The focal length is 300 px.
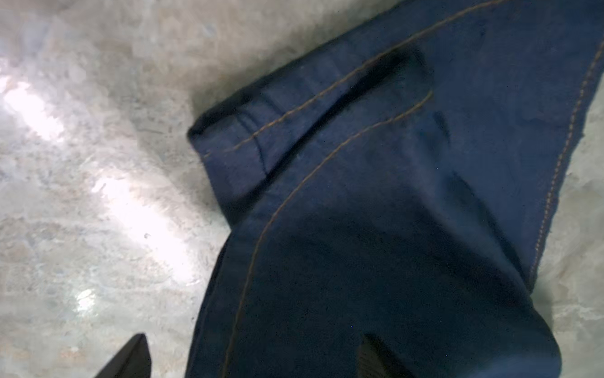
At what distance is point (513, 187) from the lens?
0.587 ft

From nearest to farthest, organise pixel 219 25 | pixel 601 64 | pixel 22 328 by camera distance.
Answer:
pixel 219 25, pixel 22 328, pixel 601 64

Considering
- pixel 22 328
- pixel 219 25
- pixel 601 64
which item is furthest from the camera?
pixel 601 64

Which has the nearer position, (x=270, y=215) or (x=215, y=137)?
(x=215, y=137)

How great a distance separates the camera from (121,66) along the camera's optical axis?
0.084 m

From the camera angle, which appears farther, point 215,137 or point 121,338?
point 121,338

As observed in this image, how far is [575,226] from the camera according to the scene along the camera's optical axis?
0.766 ft

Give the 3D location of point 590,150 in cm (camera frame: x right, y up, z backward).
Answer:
(15.1, 2.0, -18.9)

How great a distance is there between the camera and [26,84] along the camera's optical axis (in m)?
0.077

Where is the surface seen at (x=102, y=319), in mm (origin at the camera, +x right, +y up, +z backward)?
(-97, -59, -138)

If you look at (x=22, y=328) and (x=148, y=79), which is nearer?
(x=148, y=79)

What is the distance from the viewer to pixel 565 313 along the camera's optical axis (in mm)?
321

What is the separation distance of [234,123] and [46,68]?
0.188ft

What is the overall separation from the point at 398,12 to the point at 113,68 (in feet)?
0.305

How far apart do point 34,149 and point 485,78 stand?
166 millimetres

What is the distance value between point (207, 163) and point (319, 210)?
51mm

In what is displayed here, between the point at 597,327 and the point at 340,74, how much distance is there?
1.387 feet

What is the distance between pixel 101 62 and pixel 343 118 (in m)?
0.081

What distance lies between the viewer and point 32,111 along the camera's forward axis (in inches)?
3.19

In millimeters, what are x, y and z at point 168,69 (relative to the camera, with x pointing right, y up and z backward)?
(-42, 35, -89)

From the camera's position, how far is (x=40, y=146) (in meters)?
0.087

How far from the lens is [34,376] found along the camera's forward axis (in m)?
0.144

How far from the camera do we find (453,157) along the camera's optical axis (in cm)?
14.9
